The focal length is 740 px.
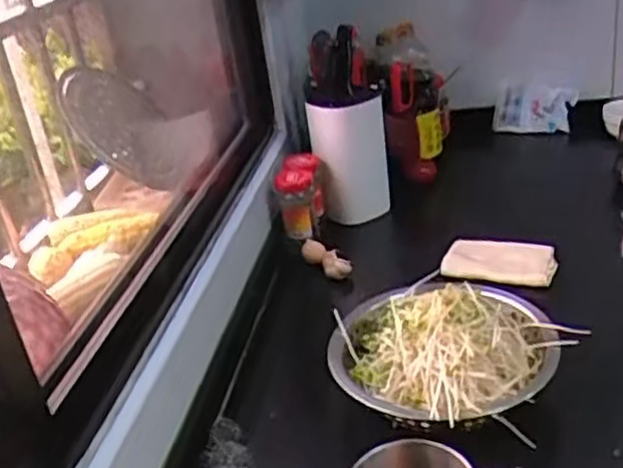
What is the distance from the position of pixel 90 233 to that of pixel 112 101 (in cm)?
34.4

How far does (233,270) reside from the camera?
3.397 ft

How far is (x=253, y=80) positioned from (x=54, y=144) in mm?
392

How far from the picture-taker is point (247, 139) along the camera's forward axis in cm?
139.2

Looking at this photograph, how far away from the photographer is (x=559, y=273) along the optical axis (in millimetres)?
1154

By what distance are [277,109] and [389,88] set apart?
269 millimetres

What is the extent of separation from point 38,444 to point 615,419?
604 mm

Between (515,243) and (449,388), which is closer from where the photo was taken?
(449,388)

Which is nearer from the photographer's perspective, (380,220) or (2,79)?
(2,79)

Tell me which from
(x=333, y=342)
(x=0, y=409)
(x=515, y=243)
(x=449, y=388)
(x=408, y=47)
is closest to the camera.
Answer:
(x=0, y=409)

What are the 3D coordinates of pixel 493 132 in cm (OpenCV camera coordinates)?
(44.6, -25.0, 179.8)

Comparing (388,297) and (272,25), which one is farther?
(272,25)

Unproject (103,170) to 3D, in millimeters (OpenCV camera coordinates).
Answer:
(-340, -104, 1227)

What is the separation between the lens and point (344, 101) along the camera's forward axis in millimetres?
1356

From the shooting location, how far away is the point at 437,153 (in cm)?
160.2

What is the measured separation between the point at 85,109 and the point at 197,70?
23.0 cm

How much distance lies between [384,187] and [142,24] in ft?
1.768

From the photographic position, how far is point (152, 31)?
4.435 feet

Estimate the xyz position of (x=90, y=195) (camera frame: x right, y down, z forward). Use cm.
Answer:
(-36.2, -6.3, 123.0)

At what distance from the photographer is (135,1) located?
4.362 ft

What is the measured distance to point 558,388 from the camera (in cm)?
84.1

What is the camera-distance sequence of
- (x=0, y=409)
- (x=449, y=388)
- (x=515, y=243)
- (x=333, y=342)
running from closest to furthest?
(x=0, y=409) → (x=449, y=388) → (x=333, y=342) → (x=515, y=243)

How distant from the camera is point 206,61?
135.2 cm
